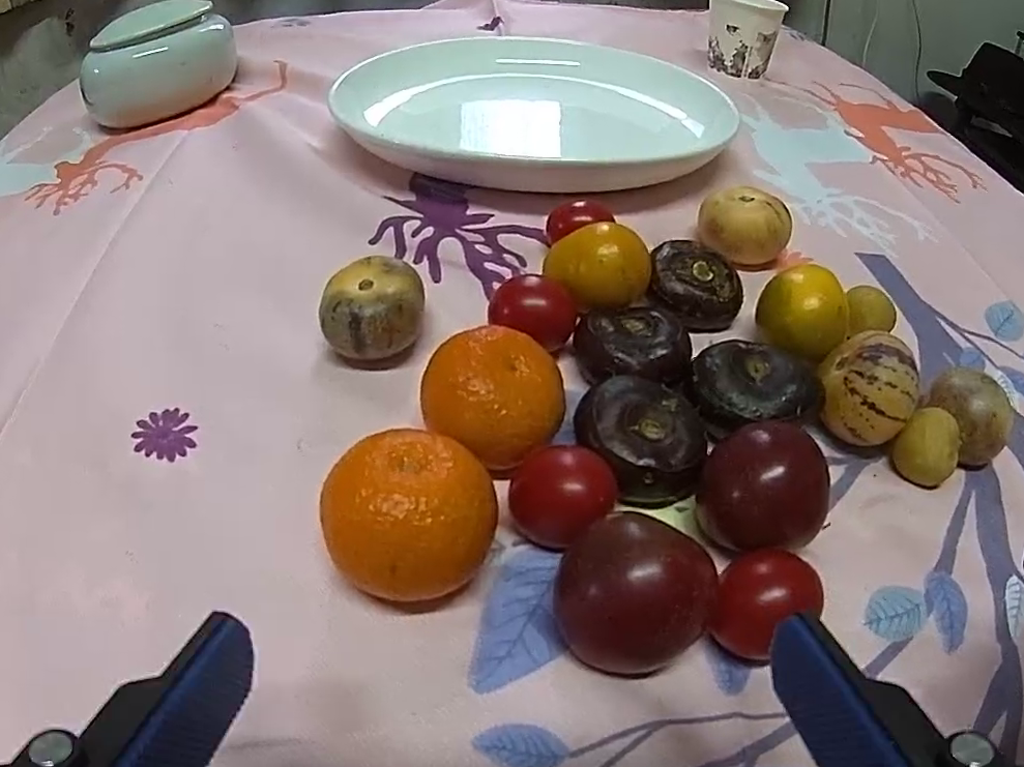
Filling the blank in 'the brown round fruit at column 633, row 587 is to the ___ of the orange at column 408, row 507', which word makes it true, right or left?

Right

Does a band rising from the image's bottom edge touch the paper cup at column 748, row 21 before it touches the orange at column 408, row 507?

No

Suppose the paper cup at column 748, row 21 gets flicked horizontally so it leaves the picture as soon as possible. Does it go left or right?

Right

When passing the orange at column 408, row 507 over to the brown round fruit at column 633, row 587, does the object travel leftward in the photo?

No

